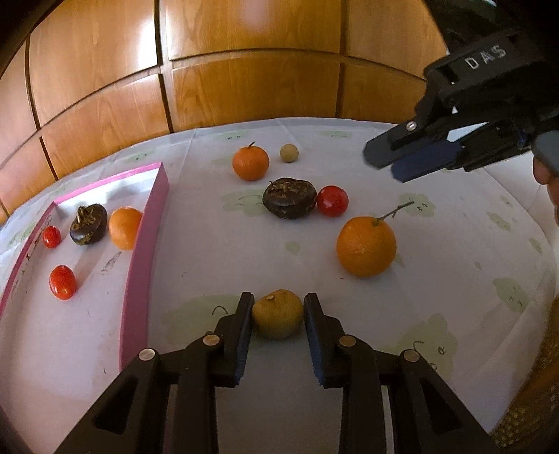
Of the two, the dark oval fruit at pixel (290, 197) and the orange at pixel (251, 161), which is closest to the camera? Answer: The dark oval fruit
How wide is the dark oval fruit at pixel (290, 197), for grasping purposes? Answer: Approx. 4.4 centimetres
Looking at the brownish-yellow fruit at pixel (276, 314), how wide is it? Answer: Approx. 2.6 centimetres
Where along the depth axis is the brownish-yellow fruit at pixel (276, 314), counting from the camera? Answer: Approx. 9.8 centimetres
